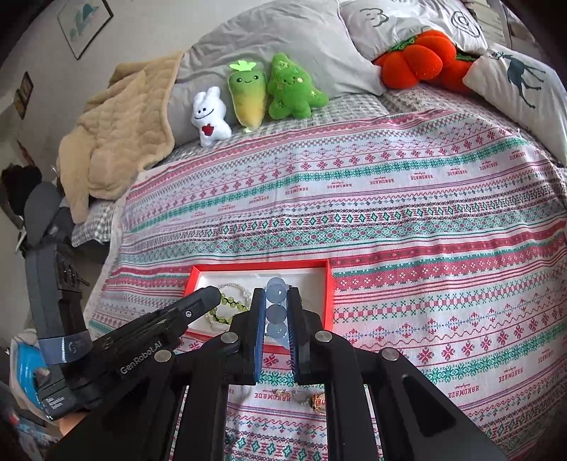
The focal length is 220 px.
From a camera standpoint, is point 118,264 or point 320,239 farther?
point 118,264

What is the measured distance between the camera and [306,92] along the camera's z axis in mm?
490

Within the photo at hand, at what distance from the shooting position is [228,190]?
0.437 m

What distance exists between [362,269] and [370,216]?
0.086 meters

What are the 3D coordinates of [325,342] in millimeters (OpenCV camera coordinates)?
(18, 38, 72)

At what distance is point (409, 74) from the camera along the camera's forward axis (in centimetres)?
43.4

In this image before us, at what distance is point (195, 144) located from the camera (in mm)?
691

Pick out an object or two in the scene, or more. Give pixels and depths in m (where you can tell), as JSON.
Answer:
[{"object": "orange pumpkin plush", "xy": [418, 57]}, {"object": "beige blanket", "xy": [113, 134], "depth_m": 0.696}, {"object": "green bracelet", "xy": [226, 301]}, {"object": "pale blue bead bracelet", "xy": [275, 301]}]

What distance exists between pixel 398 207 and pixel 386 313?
0.162 m

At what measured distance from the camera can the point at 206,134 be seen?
601mm

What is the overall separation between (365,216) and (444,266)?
0.447ft

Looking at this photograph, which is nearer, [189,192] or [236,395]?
[236,395]

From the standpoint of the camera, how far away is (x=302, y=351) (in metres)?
0.071

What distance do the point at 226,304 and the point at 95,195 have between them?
1.082 metres

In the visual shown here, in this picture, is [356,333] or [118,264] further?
[118,264]

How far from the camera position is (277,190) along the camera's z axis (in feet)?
1.253

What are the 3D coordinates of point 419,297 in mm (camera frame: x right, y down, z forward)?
(162, 66, 204)

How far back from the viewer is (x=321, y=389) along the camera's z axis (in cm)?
18.8
